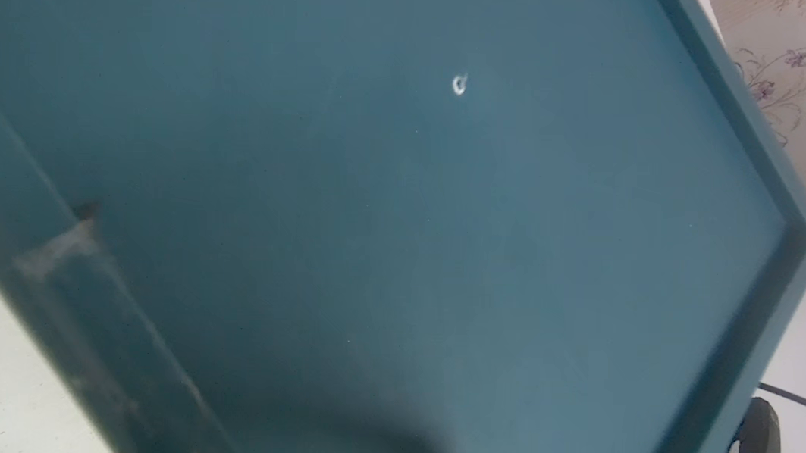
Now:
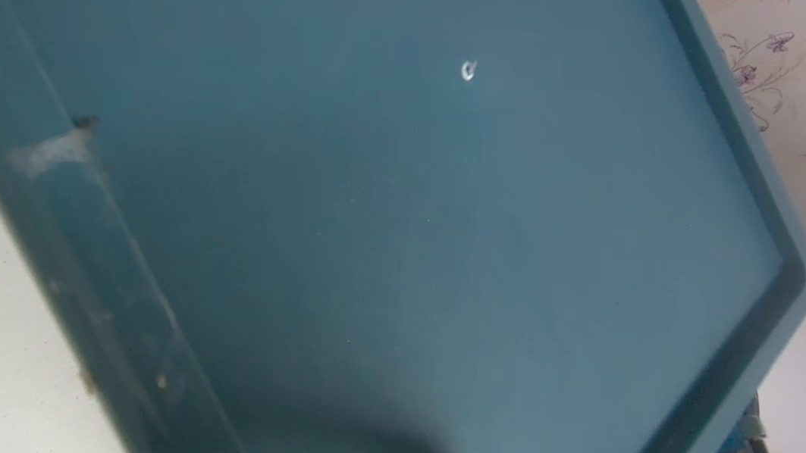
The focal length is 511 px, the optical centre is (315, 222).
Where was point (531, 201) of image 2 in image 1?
[550, 271]
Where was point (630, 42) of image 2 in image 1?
[650, 96]
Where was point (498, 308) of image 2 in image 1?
[518, 386]
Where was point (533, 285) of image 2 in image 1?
[553, 359]
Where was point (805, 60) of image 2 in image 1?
out of view
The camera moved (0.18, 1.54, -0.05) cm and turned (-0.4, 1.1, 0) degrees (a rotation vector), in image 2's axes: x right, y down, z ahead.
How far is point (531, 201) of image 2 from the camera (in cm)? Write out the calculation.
Same point in image 1: (550, 271)
Lens distortion: small
With the camera's turn undone = (550, 271) rotated by (0.4, -1.1, 0) degrees = (538, 267)
Disparity in y = 267 − 201 = 66 px
Pixels from centre = 267 − 222 = 45 px
Depth = (focal length × move down − pixels from centre × move ahead) / disparity = (511 × 1.54 − 45 × (-0.05)) / 66 = (786.94 − (-2.25)) / 66 = 789.19 / 66 = 12.0 cm
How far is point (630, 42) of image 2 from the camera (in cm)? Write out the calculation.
Same point in image 1: (650, 96)
Lens distortion: small, but non-square pixels can throw off triangulation
Depth by eye ≈ 15.8 cm
